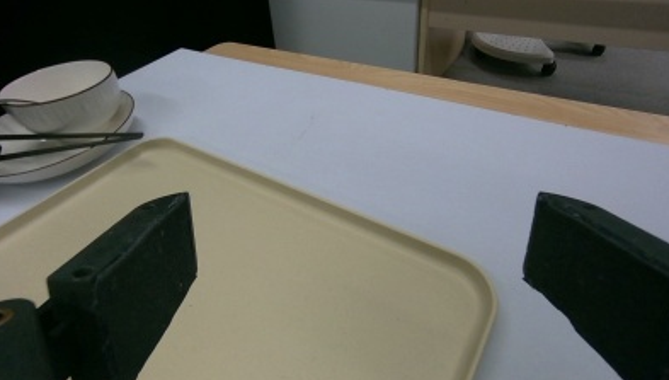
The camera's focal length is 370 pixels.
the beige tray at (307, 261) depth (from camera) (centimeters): 27.1
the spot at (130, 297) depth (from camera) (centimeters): 6.4
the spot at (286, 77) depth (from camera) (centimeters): 51.5
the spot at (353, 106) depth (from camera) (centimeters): 44.0
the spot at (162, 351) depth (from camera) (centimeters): 22.8
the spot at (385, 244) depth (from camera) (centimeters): 27.8
